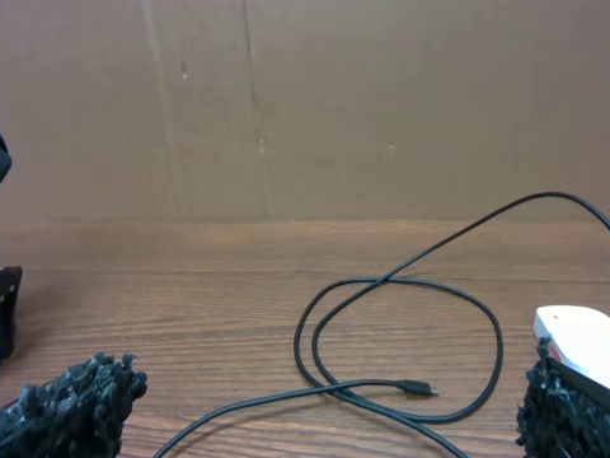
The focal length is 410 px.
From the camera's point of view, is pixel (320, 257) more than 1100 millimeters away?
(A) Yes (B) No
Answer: (B)
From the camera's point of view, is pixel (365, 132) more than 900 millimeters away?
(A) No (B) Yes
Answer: (A)
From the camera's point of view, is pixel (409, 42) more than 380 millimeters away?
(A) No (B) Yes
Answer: (B)
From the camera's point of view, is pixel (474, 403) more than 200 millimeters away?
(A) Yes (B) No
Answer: (A)
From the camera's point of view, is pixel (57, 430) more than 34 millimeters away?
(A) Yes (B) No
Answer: (A)
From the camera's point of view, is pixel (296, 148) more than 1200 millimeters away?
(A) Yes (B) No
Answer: (B)
